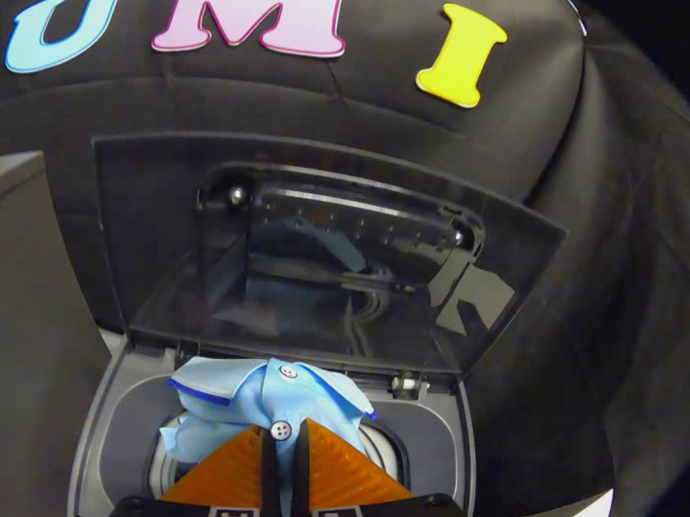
The camera sees the small grey top-loading washing machine at pixel [117, 439] at a depth of 0.179 meters.
Measured point to point, the small grey top-loading washing machine at pixel [117, 439] and the surface at [416, 153] are 0.702 meters apart.
The surface at [76, 176] appears at a camera distance of 0.471 meters.
In this photo, of the surface at [545, 177] and the surface at [282, 135], the more distant one is the surface at [545, 177].
Judging by eye, the surface at [396, 124] is 0.561 meters from the camera.
The distance from the camera to the surface at [416, 153] is 0.605 meters.
Looking through the camera, the surface at [134, 355] is about 0.250 meters away.
